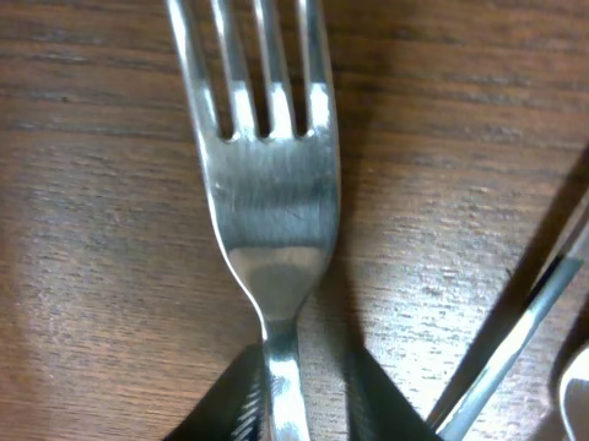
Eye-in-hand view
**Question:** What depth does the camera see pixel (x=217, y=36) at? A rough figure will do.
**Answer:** 71 millimetres

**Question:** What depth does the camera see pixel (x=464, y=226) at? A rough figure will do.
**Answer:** 81 millimetres

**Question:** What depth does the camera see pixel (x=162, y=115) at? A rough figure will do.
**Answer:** 78 millimetres

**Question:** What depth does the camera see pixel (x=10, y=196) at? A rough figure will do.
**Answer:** 87 millimetres

